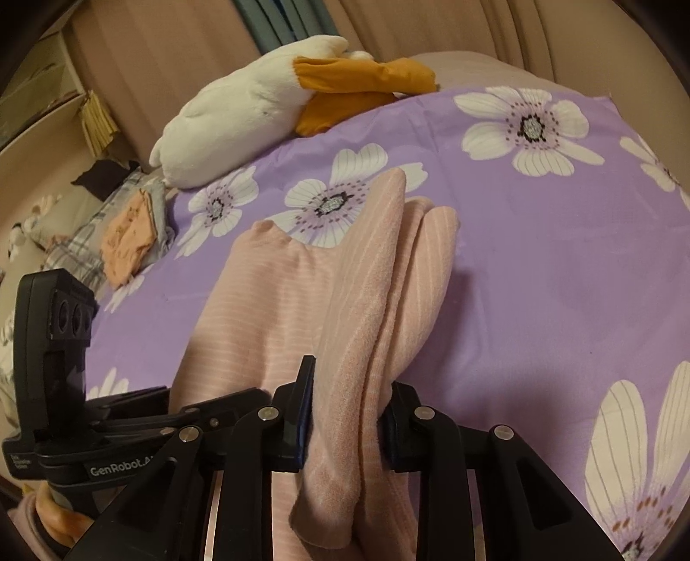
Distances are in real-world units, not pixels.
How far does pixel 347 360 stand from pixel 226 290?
0.126 metres

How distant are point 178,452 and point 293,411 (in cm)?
4.1

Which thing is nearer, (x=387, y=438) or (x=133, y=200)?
(x=387, y=438)

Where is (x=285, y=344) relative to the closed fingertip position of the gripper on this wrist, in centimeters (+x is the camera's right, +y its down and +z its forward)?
(-3.7, -0.7, 3.2)

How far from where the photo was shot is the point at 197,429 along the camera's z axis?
6.8cm

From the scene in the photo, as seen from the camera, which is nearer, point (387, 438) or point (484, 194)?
point (387, 438)

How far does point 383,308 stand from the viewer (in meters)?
0.093

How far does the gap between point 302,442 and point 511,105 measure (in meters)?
0.460

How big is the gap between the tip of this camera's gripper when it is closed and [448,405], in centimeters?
6.6

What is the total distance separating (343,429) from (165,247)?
2.104 feet

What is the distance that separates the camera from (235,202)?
18.61 inches

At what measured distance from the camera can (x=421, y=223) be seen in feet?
0.368

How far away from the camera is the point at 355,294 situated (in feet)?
0.316

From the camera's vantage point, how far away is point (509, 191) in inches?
9.01

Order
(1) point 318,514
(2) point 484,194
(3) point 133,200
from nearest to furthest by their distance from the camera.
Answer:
(1) point 318,514, (2) point 484,194, (3) point 133,200

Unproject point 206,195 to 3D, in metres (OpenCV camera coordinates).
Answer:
(-0.305, -0.223, 0.503)

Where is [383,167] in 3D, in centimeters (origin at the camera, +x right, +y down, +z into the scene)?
(5.7, -18.8, 35.3)

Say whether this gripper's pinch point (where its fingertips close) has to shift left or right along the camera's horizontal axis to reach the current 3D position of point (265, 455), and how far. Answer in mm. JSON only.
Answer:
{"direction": "left", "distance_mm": 24}

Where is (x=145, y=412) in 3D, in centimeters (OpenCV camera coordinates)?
(-13.7, 8.0, 13.2)

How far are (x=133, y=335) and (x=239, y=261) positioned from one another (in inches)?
13.03

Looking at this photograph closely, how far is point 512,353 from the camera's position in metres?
0.139

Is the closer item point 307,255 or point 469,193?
point 307,255

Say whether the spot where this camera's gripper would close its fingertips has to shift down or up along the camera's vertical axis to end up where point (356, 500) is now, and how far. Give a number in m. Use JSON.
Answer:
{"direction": "down", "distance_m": 0.030}

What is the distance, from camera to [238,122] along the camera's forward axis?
37.3 cm

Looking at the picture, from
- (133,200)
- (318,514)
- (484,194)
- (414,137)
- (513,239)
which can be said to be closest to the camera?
(318,514)

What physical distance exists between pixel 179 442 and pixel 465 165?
37.1cm

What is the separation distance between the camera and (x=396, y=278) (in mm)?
102
